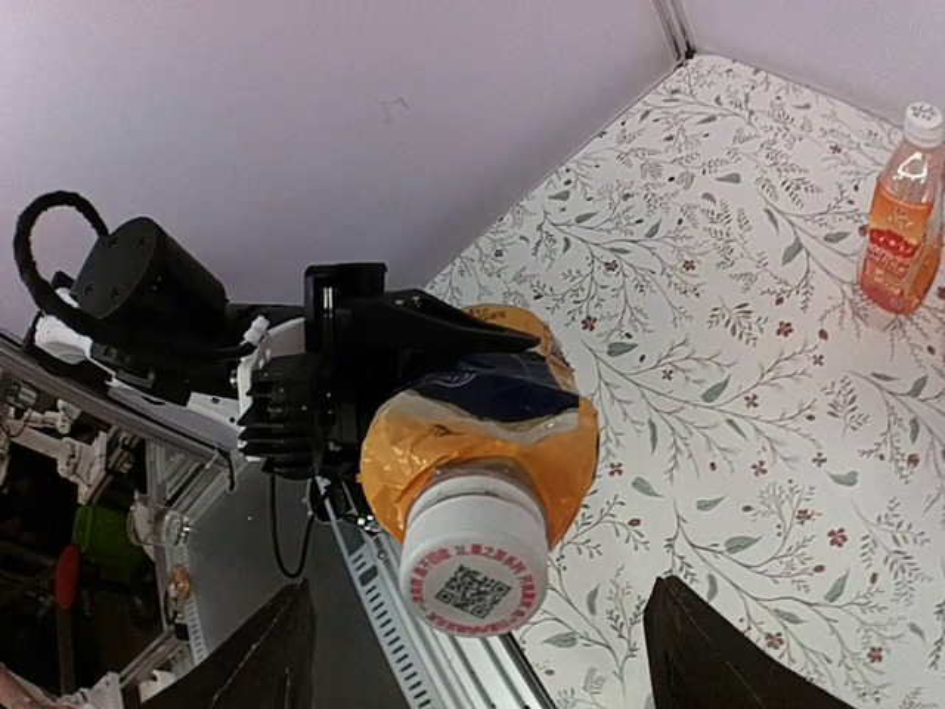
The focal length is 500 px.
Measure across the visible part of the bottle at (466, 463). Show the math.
Real span ≈ 5.7 cm
Edge pixels: (372, 424), (578, 509)
Span in the image = √((578 − 372)² + (509 − 424)²) = 223 px
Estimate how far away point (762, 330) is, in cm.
42.4
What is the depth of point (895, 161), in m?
0.264
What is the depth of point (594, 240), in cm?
58.2
